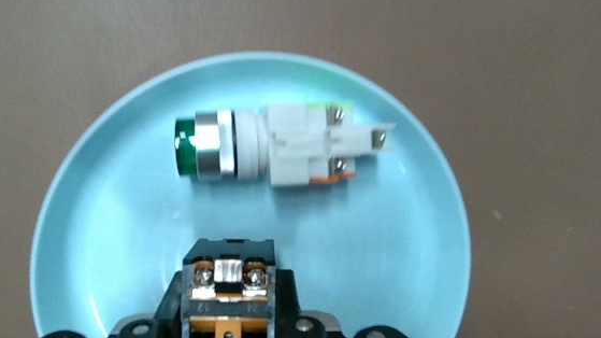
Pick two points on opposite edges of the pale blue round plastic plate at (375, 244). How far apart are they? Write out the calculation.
Real size ~ 17.5 cm
Edge pixels: (48, 191), (465, 211)
Size in pixels = sqrt((465 - 48)**2 + (211 - 191)**2) = 417 px
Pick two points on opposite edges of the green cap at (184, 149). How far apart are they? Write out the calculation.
Real size ~ 2.1 cm
Edge pixels: (183, 120), (186, 174)
Size in pixels = sqrt((186 - 183)**2 + (174 - 120)**2) = 54 px
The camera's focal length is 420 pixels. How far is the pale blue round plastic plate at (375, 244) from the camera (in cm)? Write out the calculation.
Depth = focal length * real size / size in pixels = 420 * 17.5 / 417 = 17.6 cm
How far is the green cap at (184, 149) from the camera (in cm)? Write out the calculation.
Depth = focal length * real size / size in pixels = 420 * 2.1 / 54 = 16.3 cm
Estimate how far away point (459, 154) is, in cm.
20.0
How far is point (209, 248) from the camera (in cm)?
15.3
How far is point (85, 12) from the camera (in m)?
0.18
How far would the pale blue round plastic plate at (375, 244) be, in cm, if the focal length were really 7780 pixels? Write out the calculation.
Depth = focal length * real size / size in pixels = 7780 * 17.5 / 417 = 326.5 cm
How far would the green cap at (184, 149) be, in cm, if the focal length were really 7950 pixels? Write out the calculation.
Depth = focal length * real size / size in pixels = 7950 * 2.1 / 54 = 309.2 cm
